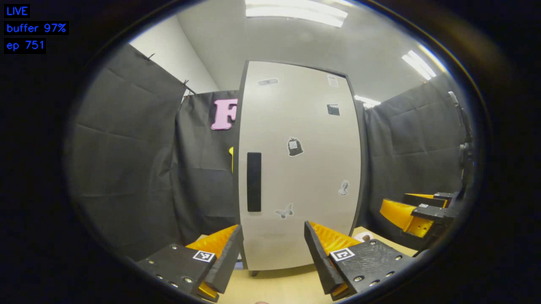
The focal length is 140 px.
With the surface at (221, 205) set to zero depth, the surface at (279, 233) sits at -61.5 cm.
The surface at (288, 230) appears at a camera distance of 34.0 cm.
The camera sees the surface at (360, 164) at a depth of 36.9 cm.
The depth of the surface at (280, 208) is 34.5 cm.
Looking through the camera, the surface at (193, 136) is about 104.5 cm away.
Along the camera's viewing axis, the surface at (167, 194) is 81.5 cm out.
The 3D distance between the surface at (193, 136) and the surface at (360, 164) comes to 119.8 cm.
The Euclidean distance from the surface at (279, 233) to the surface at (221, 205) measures 76.5 cm.
